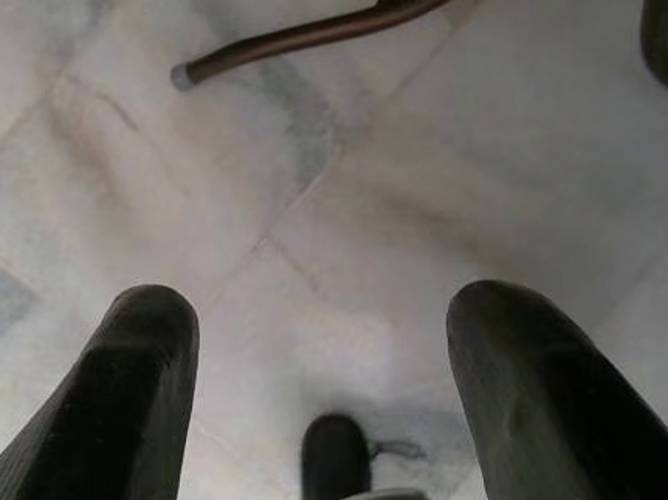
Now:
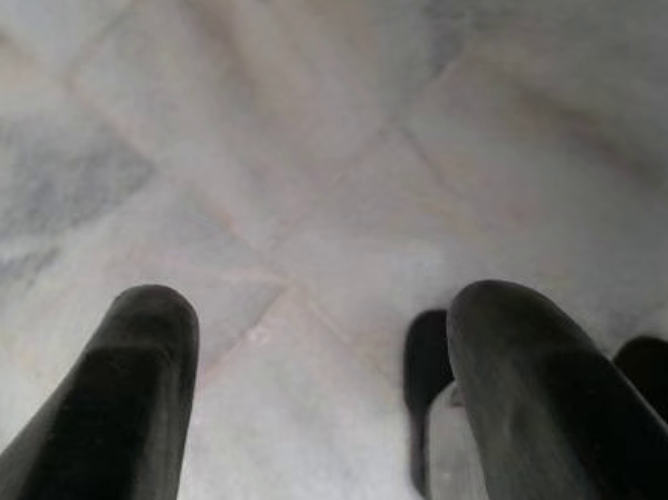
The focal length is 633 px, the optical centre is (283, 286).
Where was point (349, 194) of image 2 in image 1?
[228, 309]
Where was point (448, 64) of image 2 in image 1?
[314, 178]
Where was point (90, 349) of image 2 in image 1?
on the gripper
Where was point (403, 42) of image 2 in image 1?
[270, 160]
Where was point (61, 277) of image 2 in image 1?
out of view
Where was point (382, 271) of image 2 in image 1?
[266, 382]
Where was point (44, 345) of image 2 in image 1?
out of view
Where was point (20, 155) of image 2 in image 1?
out of view
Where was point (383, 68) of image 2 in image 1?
[253, 186]
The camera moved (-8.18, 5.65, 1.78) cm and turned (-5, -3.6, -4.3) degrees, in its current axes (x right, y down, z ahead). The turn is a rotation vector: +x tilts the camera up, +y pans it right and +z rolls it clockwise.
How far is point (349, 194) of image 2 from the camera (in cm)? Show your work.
Match in image 1: (228, 309)
Lens distortion: small
With the camera's turn undone = (228, 309) rotated by (5, 3.6, 4.3) degrees = (268, 251)
Parallax in x = 268 − 349 = -81 px
Pixels from centre = 268 − 283 = -15 px
Depth = (focal length × move right − pixels from centre × move ahead) ÷ parallax = (633 × (-8.18) − (-15) × 1.78) ÷ (-81) = (-5177.94 − (-26.7)) ÷ (-81) = -5151.24 ÷ (-81) = 63.6 cm
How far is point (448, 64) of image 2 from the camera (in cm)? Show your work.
Match in image 1: (314, 178)
Lens distortion: small
With the camera's turn undone = (314, 178) rotated by (5, 3.6, 4.3) degrees = (365, 124)
Parallax in x = 365 − 448 = -83 px
Pixels from centre = 365 − 283 = 82 px
Depth = (focal length × move right − pixels from centre × move ahead) ÷ parallax = (633 × (-8.18) − 82 × 1.78) ÷ (-83) = (-5177.94 − 145.96) ÷ (-83) = -5323.9 ÷ (-83) = 64.1 cm
